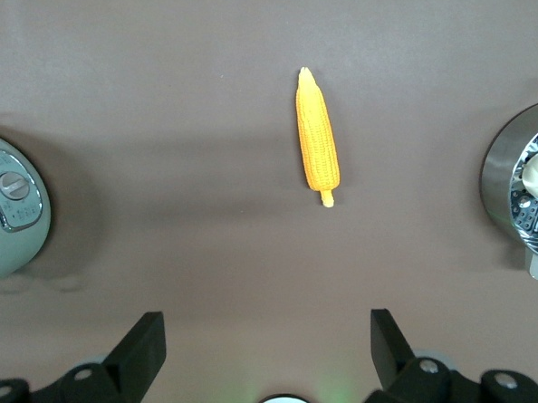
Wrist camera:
The corn at pixel (317, 140) lies to the gripper's right.
Counting only the direction the gripper points, the corn at pixel (317, 140) is ahead of the jaw tips by 13.4 inches.
In the wrist camera image, pointing straight at the corn at pixel (317, 140) requires the gripper to move up.
